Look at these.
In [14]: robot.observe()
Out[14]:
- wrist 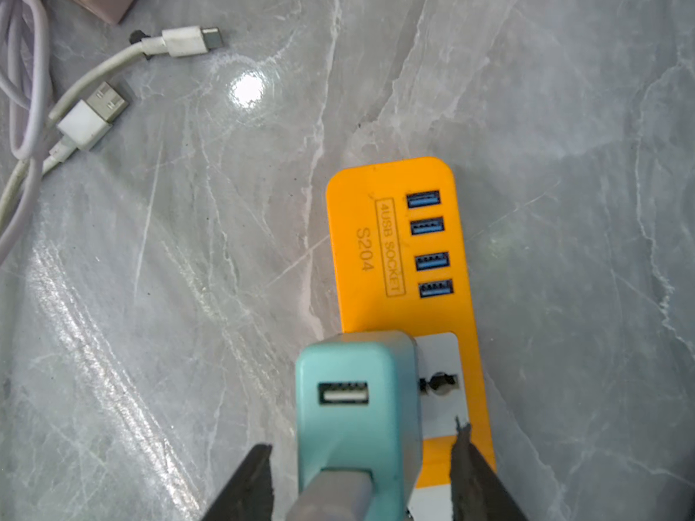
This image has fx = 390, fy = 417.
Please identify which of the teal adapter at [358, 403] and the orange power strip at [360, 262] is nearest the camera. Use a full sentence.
Measured from the camera, the closer of the teal adapter at [358, 403] and the orange power strip at [360, 262] is the teal adapter.
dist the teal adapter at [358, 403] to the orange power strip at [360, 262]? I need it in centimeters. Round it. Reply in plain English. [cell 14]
Straight-line distance, the teal adapter at [358, 403] to the orange power strip at [360, 262]: 6cm.
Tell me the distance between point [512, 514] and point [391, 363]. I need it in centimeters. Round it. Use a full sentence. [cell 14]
The real-world distance between point [512, 514] and point [391, 363] is approximately 4cm.
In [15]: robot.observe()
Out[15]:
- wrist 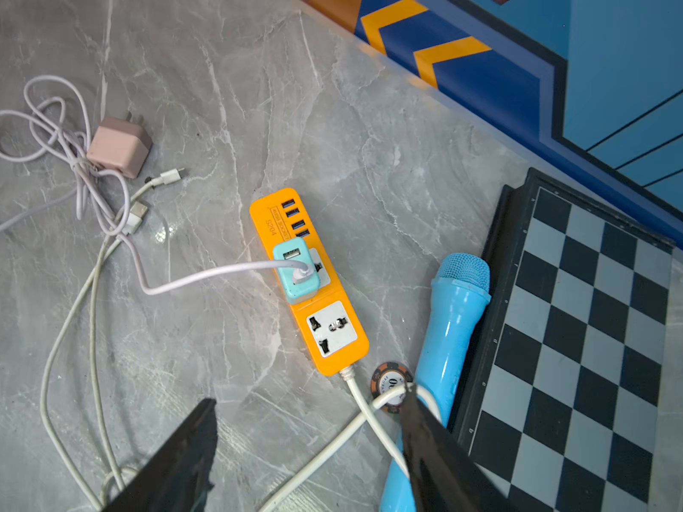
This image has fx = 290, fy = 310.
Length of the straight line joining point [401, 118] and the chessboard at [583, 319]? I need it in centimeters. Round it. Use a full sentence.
Measured in 3D, the distance from point [401, 118] to the chessboard at [583, 319] is 26cm.
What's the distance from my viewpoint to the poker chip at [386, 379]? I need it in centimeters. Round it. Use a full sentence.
In camera coordinates, the poker chip at [386, 379] has a depth of 27cm.
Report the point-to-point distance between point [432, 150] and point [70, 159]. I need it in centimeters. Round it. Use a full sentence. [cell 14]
Taking depth into account, point [432, 150] and point [70, 159] are 17cm apart.
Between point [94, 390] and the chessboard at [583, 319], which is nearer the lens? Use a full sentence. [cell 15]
Looking at the chessboard at [583, 319] and point [94, 390], what sits nearer the lens is point [94, 390].
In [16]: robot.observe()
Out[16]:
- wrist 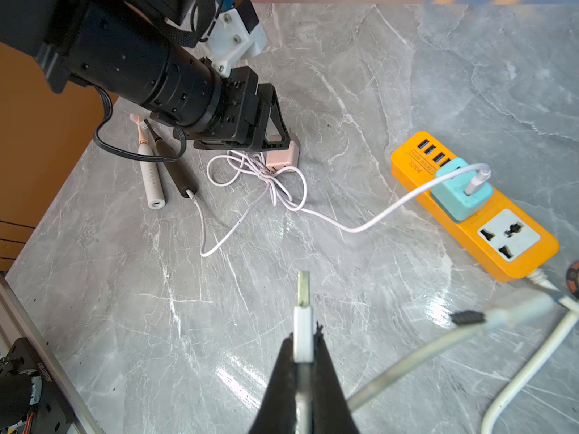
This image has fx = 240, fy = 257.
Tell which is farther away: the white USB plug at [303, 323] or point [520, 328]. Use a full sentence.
Between the white USB plug at [303, 323] and point [520, 328], the greater distance from the camera belongs to point [520, 328].
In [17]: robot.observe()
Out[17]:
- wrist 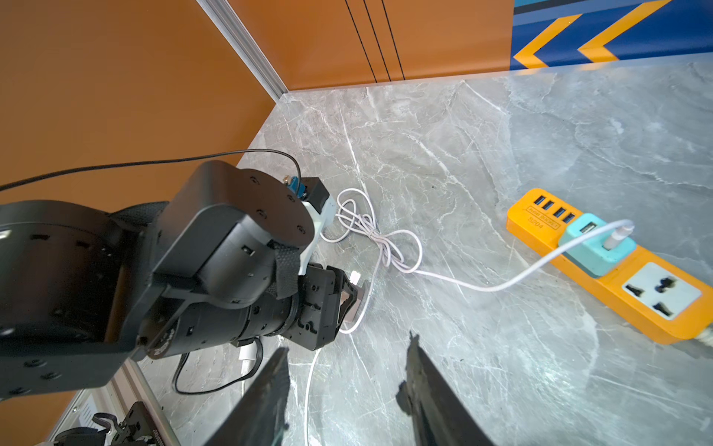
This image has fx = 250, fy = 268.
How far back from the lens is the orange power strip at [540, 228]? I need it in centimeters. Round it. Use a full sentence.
The depth of the orange power strip at [540, 228] is 27cm.
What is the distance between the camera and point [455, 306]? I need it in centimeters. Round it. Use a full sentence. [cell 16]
Looking through the camera, point [455, 306] is about 23cm away.
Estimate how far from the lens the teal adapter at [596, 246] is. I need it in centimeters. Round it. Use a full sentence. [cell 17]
The distance between the lens and the teal adapter at [596, 246] is 21cm.
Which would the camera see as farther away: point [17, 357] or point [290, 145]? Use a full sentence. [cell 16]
Between point [17, 357] and point [290, 145], the greater distance from the camera belongs to point [17, 357].
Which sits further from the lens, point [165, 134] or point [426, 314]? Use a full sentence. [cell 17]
Between point [426, 314] and point [165, 134], the object deeper in the scene is point [165, 134].
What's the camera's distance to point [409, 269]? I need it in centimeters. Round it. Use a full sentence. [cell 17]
Point [409, 269] has a depth from the camera of 31cm.
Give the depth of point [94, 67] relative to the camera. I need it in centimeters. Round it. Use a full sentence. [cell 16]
From where the picture was taken, point [94, 67] is about 16cm away.
